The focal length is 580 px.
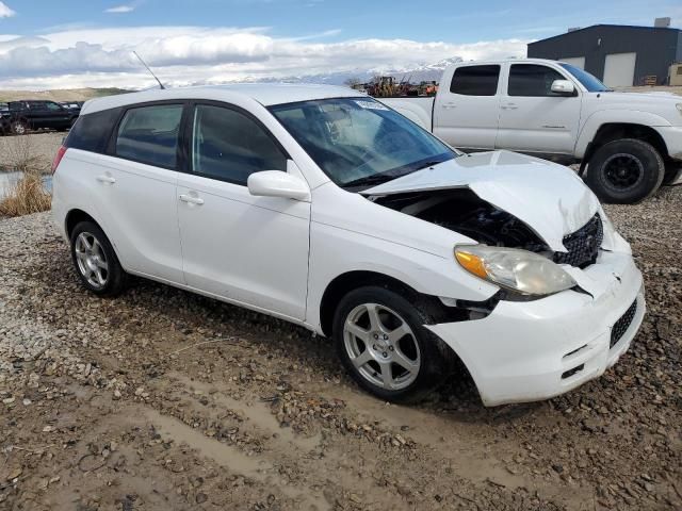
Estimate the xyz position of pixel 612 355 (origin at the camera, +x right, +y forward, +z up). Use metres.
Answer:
(1.38, 2.97, -0.51)

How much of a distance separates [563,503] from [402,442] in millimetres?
796

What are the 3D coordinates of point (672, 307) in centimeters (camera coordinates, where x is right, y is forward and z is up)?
(242, 427, -38)

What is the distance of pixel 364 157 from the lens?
12.2 ft

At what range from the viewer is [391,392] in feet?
10.6

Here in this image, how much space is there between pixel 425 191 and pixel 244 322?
6.49 feet

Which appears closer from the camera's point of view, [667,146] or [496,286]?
[496,286]

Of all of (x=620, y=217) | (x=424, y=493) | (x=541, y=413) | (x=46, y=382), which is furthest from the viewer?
(x=620, y=217)

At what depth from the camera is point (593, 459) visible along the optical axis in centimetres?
278

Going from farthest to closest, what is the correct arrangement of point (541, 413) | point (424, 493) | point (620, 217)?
point (620, 217)
point (541, 413)
point (424, 493)

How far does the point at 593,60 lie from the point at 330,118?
2144 inches

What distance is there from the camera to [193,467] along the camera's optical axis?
112 inches

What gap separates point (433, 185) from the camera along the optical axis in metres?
3.12

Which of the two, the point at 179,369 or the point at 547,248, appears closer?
the point at 547,248

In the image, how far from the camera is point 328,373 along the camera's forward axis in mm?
3684

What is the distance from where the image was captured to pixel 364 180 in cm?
349

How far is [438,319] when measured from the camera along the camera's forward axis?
2.93 m

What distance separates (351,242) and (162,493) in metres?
1.53

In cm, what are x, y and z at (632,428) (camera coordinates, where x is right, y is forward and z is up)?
(149, 298, -88)

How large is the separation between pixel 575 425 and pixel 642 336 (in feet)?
3.94

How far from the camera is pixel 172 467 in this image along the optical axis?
2.85 m

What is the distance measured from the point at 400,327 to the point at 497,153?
1671 millimetres
